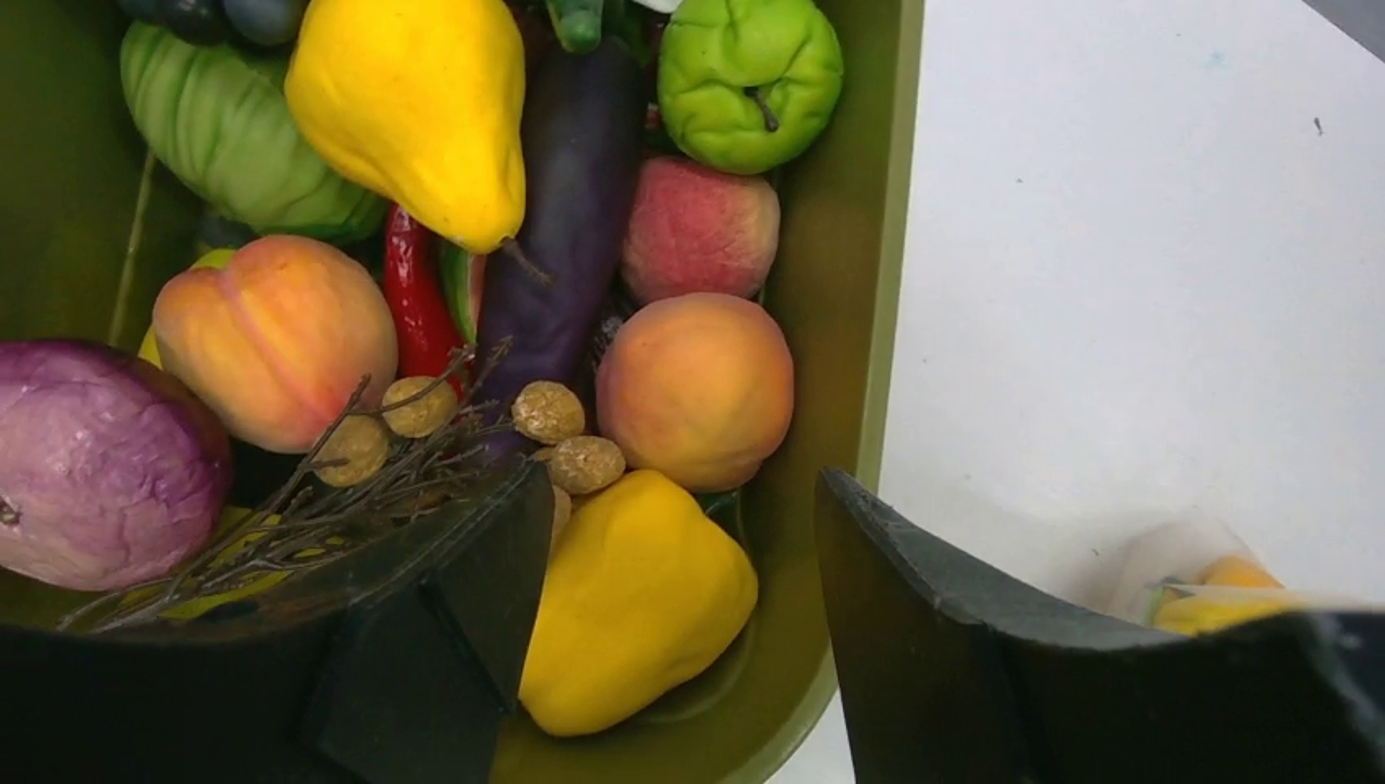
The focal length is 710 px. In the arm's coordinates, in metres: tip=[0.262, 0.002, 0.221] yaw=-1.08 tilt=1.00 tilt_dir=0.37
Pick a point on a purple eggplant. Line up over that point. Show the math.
Purple eggplant: at (583, 102)
Going straight down, the gripper lands at: (641, 475)
Gap right in the image ≈ -0.022 m
Gap up in the image ≈ 0.129 m
Image right, in the arm's axes = (cos(yaw), sin(yaw)) = (cos(-1.08), sin(-1.08)) = (0.471, -0.882)
Image up, in the arm's axes = (-sin(yaw), cos(yaw)) = (0.882, 0.471)
Move = gap right · image right + gap up · image up = -0.022 · (0.471, -0.882) + 0.129 · (0.882, 0.471) = (0.103, 0.080) m
Goal = tip + move = (0.262, 0.002) + (0.103, 0.080) = (0.365, 0.082) m
Distance to move = √(0.103² + 0.080²) = 0.130 m
Lined up already (within 0.02 m)? 0.130 ≥ 0.02, so no
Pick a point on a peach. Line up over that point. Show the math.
Peach: at (271, 325)
Going straight down, the gripper lands at: (641, 475)
Gap right in the image ≈ -0.118 m
Gap up in the image ≈ 0.046 m
Image right, in the arm's axes = (cos(yaw), sin(yaw)) = (cos(-1.08), sin(-1.08)) = (0.471, -0.882)
Image up, in the arm's axes = (-sin(yaw), cos(yaw)) = (0.882, 0.471)
Move = gap right · image right + gap up · image up = -0.118 · (0.471, -0.882) + 0.046 · (0.882, 0.471) = (-0.015, 0.126) m
Goal = tip + move = (0.262, 0.002) + (-0.015, 0.126) = (0.247, 0.128) m
Distance to move = √((-0.015)² + 0.126²) = 0.127 m
Lined up already (within 0.02 m)? 0.127 ≥ 0.02, so no
